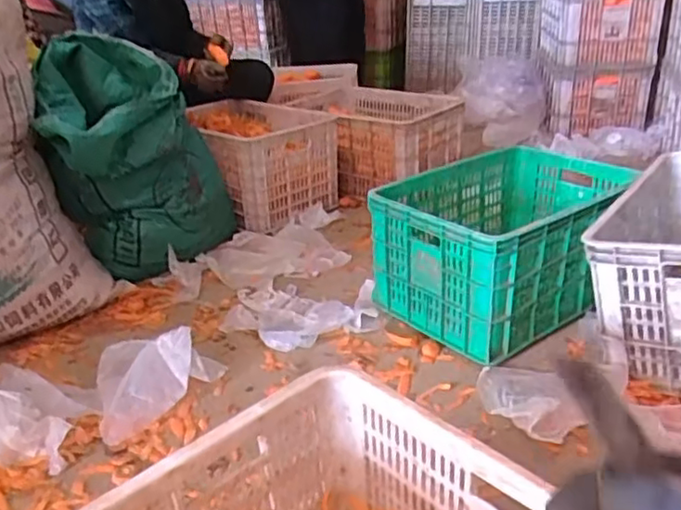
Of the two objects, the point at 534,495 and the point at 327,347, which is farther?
the point at 327,347

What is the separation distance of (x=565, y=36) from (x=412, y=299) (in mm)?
1505

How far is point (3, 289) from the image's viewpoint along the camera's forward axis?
125.9cm

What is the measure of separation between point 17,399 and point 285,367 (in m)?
0.451

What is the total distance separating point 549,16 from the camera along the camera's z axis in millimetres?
2493

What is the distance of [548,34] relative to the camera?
2488 millimetres

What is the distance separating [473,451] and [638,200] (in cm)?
77.7

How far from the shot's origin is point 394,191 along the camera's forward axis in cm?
135.9

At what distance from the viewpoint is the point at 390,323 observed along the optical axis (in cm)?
131.7

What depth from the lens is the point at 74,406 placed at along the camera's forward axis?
108.1cm

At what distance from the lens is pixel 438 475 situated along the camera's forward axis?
0.675 m

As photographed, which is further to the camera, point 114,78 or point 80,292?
point 114,78

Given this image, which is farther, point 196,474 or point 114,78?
point 114,78

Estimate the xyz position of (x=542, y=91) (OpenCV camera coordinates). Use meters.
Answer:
(0.808, -0.656, 2.575)

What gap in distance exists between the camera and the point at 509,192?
1.525m

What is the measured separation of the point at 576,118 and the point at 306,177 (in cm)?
118.0

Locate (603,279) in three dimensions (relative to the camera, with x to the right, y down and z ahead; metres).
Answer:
(0.425, 0.040, 1.040)

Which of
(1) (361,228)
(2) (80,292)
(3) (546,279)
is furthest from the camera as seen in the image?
(1) (361,228)

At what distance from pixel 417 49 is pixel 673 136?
1162mm

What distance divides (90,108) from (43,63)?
0.140 m

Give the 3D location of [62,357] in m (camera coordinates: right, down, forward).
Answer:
(-0.555, 0.205, 1.285)

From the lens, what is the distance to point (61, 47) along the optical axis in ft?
4.900

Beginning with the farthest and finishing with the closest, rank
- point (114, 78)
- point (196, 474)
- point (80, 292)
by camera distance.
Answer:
point (114, 78) > point (80, 292) > point (196, 474)
